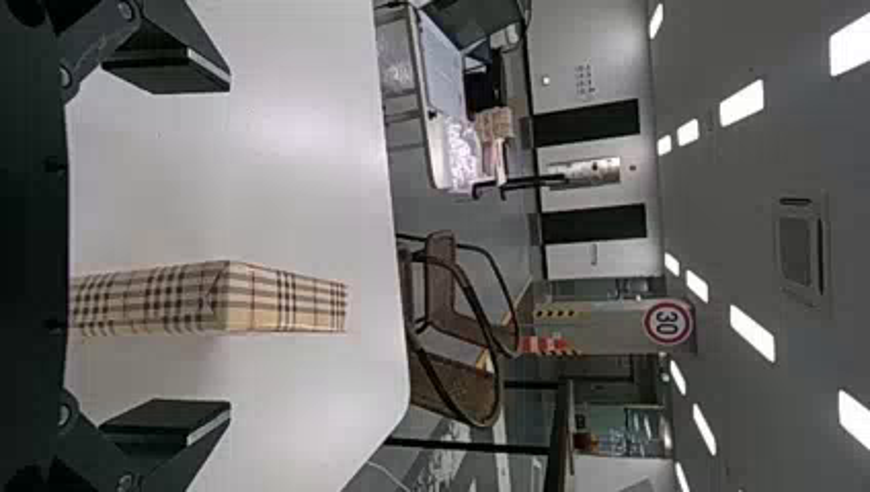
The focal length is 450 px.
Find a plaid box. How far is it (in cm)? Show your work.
Pixel: (210, 298)
Endpoints: (206, 261), (207, 331)
Size in pixels = √((207 - 206)² + (331 - 261)²) = 70 px
True size ≈ 3.0 cm
Distance from the camera = focal length × true size / size in pixels = 450 × 3.0 / 70 = 19.3 cm
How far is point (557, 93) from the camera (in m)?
9.363
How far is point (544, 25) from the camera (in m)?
9.048
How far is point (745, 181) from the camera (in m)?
4.640
